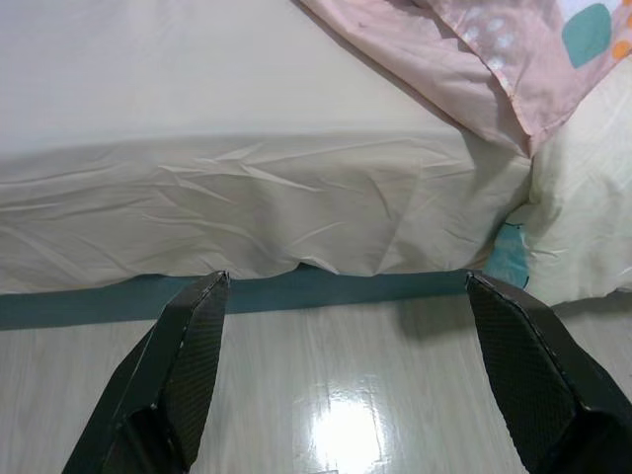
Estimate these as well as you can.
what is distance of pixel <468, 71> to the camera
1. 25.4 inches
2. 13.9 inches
2
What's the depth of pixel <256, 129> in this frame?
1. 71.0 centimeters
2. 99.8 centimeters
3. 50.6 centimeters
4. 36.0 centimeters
4
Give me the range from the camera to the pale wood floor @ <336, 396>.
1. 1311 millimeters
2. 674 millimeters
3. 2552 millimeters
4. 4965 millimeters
2
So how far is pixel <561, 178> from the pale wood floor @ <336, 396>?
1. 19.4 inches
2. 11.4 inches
1
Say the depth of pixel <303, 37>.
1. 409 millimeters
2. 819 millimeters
1
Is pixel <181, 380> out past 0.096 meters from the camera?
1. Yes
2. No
2
